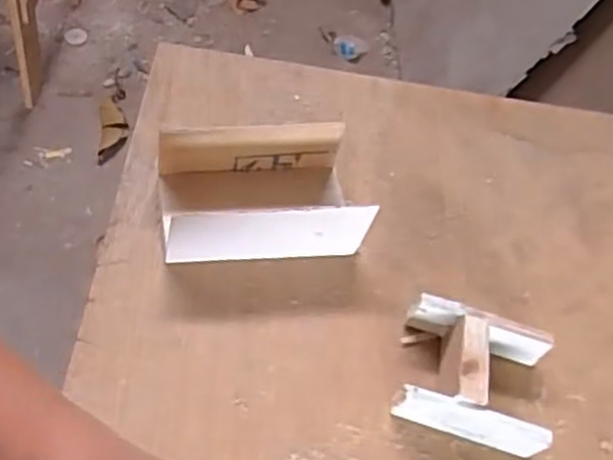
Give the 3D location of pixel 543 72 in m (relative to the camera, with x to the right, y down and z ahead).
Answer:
(0.408, -0.284, 1.316)

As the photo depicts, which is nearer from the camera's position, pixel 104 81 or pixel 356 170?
pixel 356 170

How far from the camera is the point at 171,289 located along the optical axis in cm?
51.5

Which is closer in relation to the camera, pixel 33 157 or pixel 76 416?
pixel 76 416

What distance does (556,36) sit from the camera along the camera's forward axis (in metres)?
1.287

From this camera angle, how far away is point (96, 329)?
482 millimetres

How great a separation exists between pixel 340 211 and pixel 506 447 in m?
0.176

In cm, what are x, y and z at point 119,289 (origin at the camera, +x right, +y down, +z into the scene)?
(-13.5, 4.3, 50.3)

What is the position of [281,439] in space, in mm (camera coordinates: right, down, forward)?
(-19, 131, 474)

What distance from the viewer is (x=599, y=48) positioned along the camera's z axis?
1197mm

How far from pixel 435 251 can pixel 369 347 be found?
98 mm

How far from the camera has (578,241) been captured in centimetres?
60.5

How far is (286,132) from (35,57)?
1060 mm

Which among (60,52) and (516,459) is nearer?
(516,459)

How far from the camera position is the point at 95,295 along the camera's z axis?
494mm

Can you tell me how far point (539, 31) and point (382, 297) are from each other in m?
0.958

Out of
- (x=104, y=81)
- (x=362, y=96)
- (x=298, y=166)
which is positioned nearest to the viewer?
(x=298, y=166)

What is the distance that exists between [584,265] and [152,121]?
35.7 cm

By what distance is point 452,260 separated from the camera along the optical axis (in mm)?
567

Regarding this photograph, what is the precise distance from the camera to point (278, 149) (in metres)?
0.548

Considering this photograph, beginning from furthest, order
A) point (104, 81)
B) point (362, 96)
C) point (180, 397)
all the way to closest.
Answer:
1. point (104, 81)
2. point (362, 96)
3. point (180, 397)

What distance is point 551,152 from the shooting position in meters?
0.644

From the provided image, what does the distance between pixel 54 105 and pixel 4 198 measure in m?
0.261
